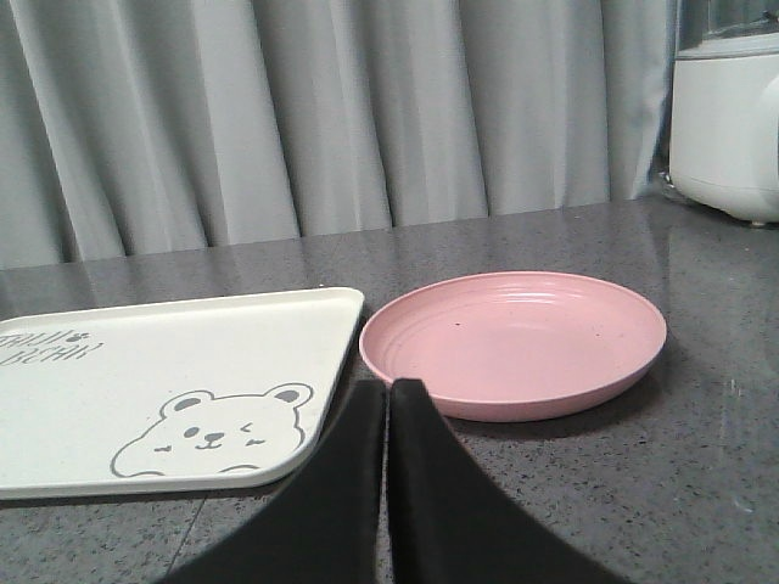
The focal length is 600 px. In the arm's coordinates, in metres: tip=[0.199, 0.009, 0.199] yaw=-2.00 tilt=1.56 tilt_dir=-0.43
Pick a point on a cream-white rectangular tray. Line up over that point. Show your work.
Cream-white rectangular tray: at (188, 394)
Going straight down, the gripper lands: below the picture
Error right in the picture: about -0.156 m
Error up in the picture: about 0.264 m
Picture right, in the arm's axes = (cos(yaw), sin(yaw)) = (cos(-2.00), sin(-2.00)) = (-0.416, -0.909)
Picture up, in the arm's axes = (-sin(yaw), cos(yaw)) = (0.909, -0.416)
Move = error right * picture right + error up * picture up = -0.156 * (-0.416, -0.909) + 0.264 * (0.909, -0.416) = (0.305, 0.032) m
Goal = tip + move = (0.199, 0.009) + (0.305, 0.032) = (0.504, 0.041) m
Distance to move = sqrt(0.305^2 + 0.032^2) = 0.307 m
Lined up to begin with (within 0.02 m)? 0.307 >= 0.02, so no
